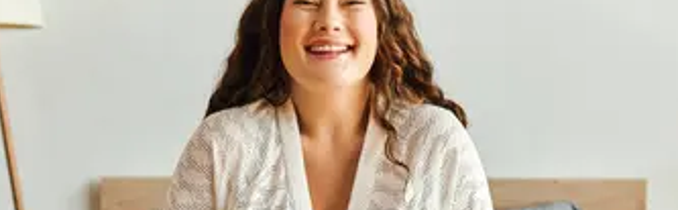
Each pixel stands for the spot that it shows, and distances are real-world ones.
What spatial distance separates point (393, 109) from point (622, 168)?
2.61m

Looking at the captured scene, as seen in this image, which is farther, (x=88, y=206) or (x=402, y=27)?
(x=88, y=206)

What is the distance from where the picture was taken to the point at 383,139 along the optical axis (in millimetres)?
1507

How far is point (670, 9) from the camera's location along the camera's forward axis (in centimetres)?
397

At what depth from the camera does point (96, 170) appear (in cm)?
394

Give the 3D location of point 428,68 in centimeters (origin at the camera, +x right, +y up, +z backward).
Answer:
(11, 5, -160)

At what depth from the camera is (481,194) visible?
4.94 ft

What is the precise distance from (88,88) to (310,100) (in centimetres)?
251

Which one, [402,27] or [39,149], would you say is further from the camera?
[39,149]

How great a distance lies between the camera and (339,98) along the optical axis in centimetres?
152

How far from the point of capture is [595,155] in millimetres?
3995

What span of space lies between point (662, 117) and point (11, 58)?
81.2 inches

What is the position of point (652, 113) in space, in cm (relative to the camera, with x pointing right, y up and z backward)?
(101, -3, -399)

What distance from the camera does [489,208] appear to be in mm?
1513

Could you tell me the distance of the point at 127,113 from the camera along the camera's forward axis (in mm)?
3930

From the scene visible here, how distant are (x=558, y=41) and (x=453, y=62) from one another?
1.13ft

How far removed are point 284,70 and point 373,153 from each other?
152 mm

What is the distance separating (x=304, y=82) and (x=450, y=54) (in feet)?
8.31

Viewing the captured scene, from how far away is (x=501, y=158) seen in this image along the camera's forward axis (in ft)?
13.1

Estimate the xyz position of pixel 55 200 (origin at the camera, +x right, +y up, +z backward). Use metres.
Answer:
(-0.88, -0.30, -3.95)

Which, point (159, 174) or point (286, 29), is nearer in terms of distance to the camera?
point (286, 29)
